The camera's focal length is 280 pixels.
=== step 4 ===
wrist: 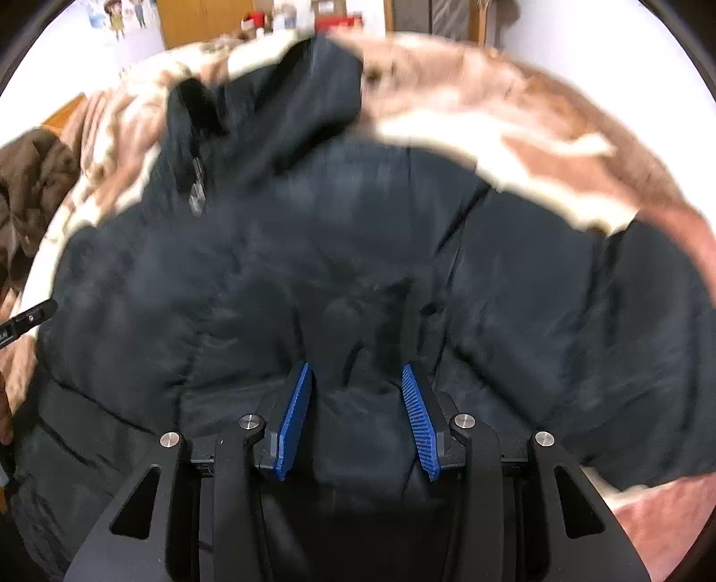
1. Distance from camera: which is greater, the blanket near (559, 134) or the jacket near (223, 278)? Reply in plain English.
Between the blanket near (559, 134) and the jacket near (223, 278), the more distant from the lens is the blanket.
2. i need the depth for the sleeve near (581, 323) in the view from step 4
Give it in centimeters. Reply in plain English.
The sleeve near (581, 323) in the view from step 4 lies at roughly 9.7 cm from the camera.
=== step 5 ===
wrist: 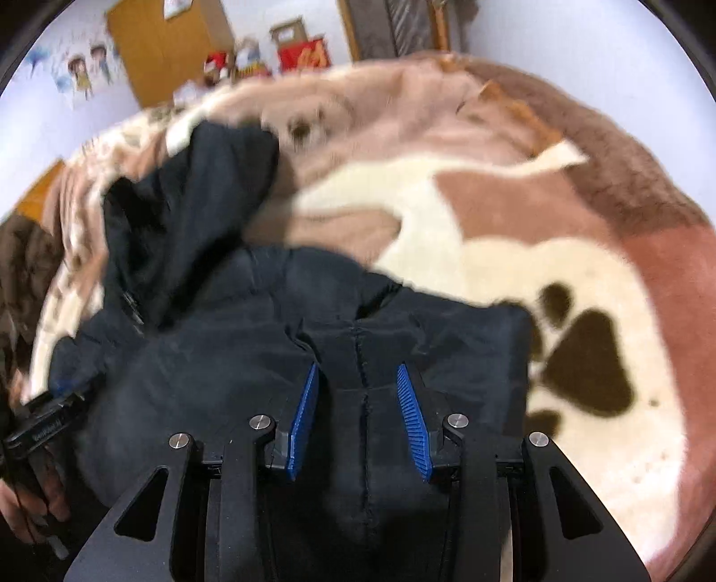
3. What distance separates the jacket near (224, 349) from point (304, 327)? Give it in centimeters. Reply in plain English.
The actual distance between the jacket near (224, 349) and point (304, 327) is close to 5.2 cm.
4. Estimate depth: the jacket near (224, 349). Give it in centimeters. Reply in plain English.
The jacket near (224, 349) has a depth from the camera of 15.0 cm.
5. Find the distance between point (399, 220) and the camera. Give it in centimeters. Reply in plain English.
The camera sees point (399, 220) at a depth of 22.9 cm.
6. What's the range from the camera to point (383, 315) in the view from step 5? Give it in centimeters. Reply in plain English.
Relative to the camera, point (383, 315) in the view from step 5 sits at a depth of 14.9 cm.
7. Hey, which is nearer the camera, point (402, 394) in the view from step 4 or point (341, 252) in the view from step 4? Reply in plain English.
Of point (341, 252) in the view from step 4 and point (402, 394) in the view from step 4, the one nearer the lens is point (402, 394) in the view from step 4.
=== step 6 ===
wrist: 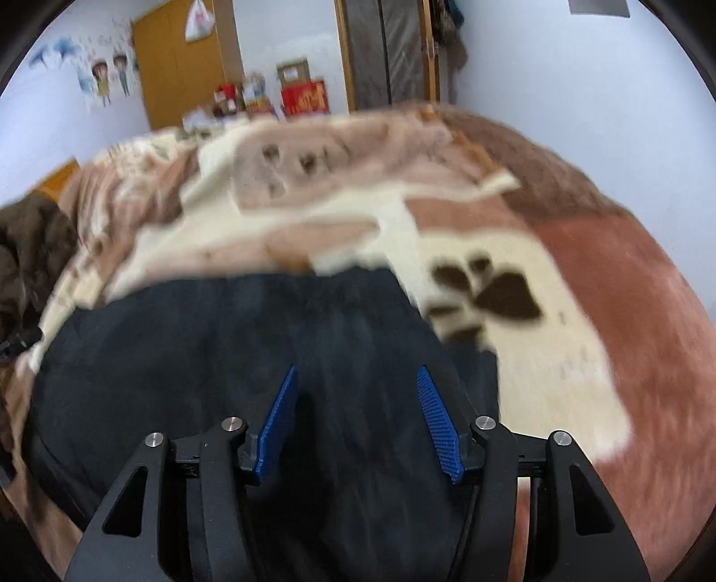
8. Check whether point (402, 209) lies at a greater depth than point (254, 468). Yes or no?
yes
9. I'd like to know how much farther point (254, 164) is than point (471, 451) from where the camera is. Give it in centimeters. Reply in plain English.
Along the optical axis, point (254, 164) lies beyond point (471, 451) by 39.1 cm.
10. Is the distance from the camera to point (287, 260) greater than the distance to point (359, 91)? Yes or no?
no
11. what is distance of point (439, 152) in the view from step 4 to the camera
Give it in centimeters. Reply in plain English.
Point (439, 152) in the view from step 4 has a depth from the camera of 16.8 cm.
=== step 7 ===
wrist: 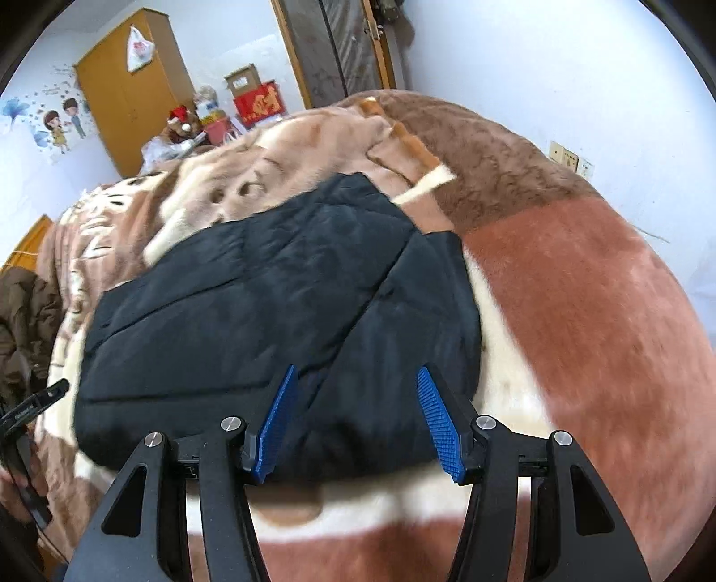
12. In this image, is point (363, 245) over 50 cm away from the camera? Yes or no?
no
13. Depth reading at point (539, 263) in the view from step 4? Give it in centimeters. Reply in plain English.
The camera depth at point (539, 263) in the view from step 4 is 11.8 cm.
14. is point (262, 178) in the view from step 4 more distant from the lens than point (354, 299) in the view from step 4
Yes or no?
yes
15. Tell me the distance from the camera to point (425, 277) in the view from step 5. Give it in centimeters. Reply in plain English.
The camera is separated from point (425, 277) in the view from step 5 by 18.8 cm.
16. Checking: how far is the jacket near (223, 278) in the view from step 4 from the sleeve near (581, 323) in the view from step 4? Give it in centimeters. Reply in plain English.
The distance of the jacket near (223, 278) in the view from step 4 from the sleeve near (581, 323) in the view from step 4 is about 19.5 cm.
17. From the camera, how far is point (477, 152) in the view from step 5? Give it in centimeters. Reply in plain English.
Point (477, 152) in the view from step 5 sits 27.0 cm from the camera.
